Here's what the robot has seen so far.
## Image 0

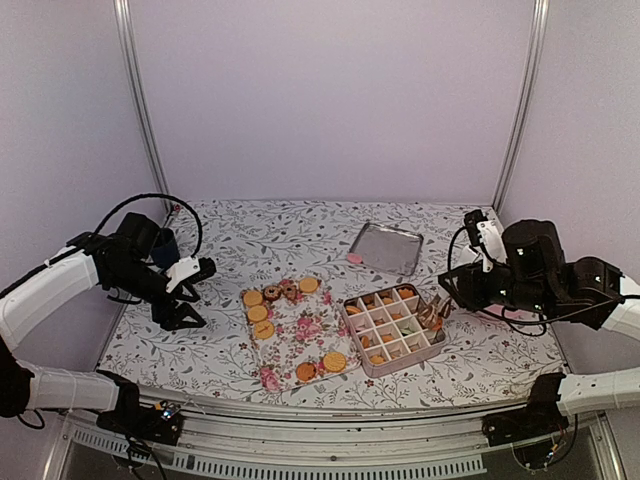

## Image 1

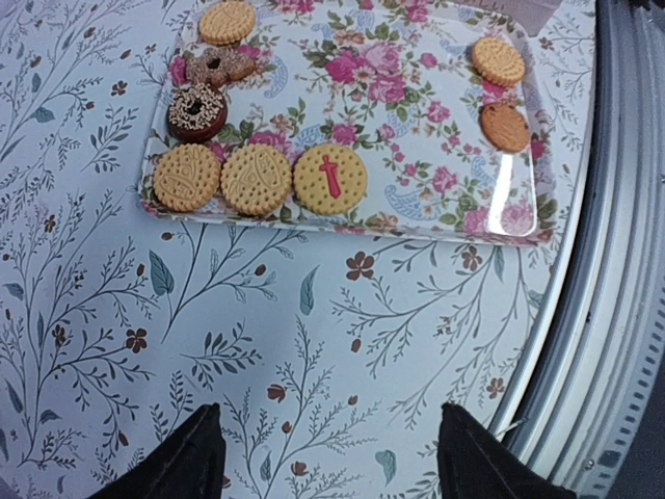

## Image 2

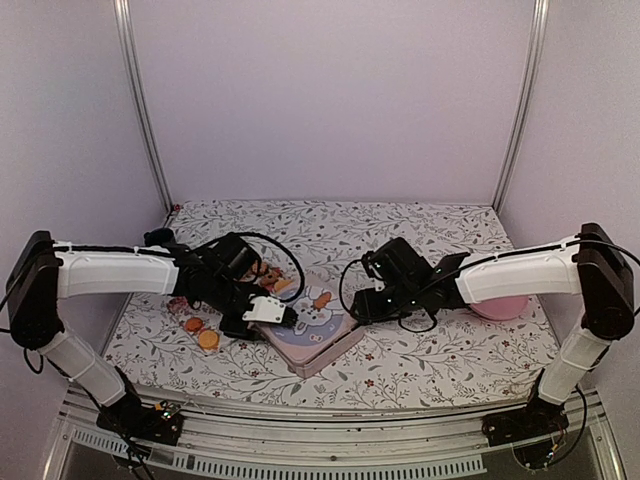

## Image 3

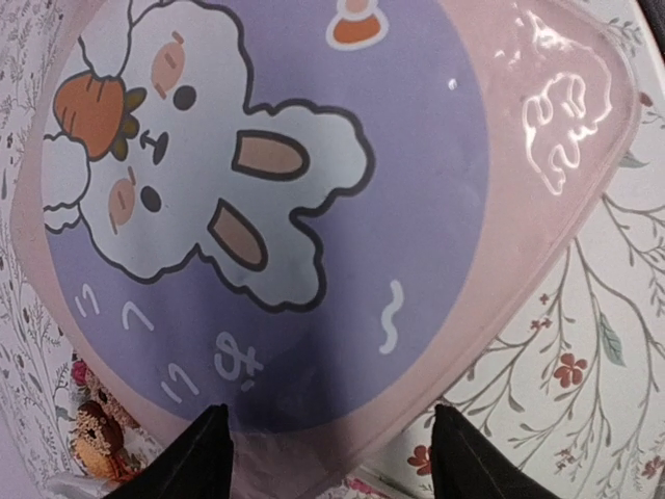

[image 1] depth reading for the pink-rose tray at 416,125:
24.0cm
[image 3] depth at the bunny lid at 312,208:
7.7cm
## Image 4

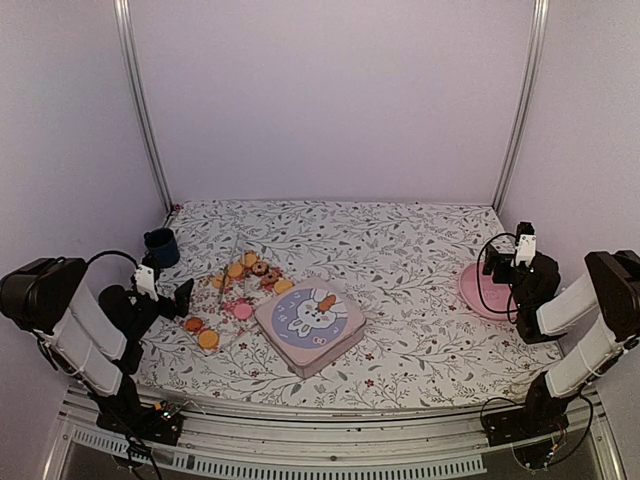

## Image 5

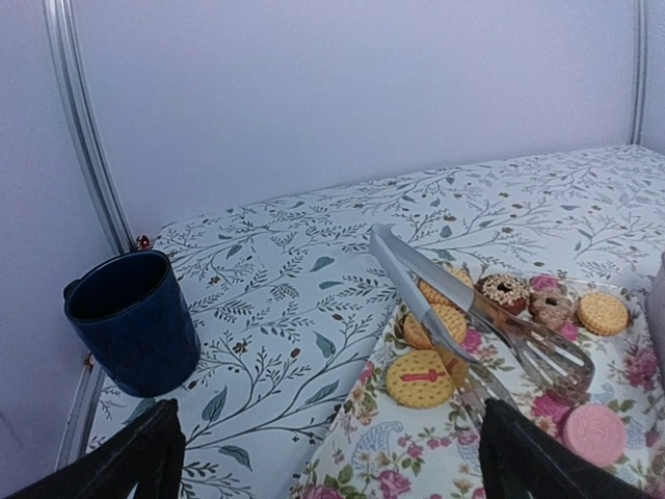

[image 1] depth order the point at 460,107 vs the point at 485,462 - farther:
The point at 460,107
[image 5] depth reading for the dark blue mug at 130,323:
19.6cm
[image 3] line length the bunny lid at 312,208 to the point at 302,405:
5.0cm
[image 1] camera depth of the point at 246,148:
22.4cm
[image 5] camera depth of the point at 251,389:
23.8cm
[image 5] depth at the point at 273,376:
24.6cm
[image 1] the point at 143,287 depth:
22.2cm
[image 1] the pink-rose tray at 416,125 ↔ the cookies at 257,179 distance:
11.8cm
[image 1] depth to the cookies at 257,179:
22.1cm
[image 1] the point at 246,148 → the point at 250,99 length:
4.7cm
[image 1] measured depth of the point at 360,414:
21.2cm
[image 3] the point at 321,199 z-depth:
7.6cm
